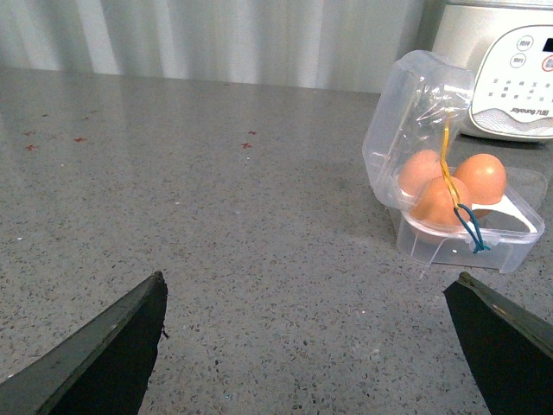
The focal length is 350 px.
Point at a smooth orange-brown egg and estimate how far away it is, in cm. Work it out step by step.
Pixel: (480, 172)
Edge pixels: (469, 158), (500, 200)
Size in the image = sqrt((500 - 469)^2 + (200 - 158)^2) = 52 px
Real size: about 4.1 cm
Distance from the camera = focal length * real size / size in the image = 350 * 4.1 / 52 = 27.6 cm
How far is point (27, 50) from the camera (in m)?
0.733
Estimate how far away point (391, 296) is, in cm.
23.1
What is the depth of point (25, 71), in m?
0.726
